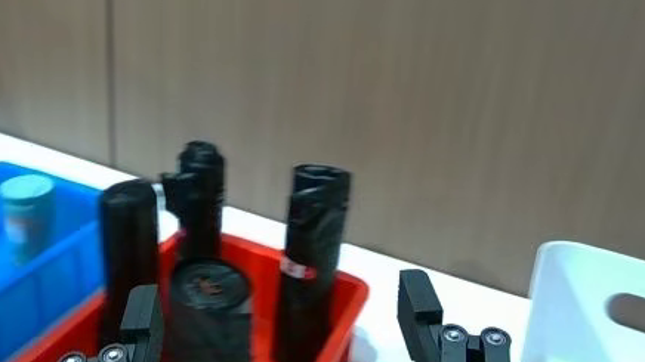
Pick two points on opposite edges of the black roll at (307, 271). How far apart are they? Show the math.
Actual size ≈ 3.9 cm
Edges: (281, 267), (333, 275)
Size in the image = √((333 − 281)² + (275 − 267)²) = 53 px
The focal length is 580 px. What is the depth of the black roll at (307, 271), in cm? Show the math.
Distance from the camera = focal length × actual size / size in the image = 580 × 3.9 / 53 = 42.7 cm
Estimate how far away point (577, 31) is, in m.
0.49
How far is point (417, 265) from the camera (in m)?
0.63
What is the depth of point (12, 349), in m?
0.46
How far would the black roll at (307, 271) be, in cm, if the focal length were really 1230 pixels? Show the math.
Distance from the camera = focal length × actual size / size in the image = 1230 × 3.9 / 53 = 90.5 cm
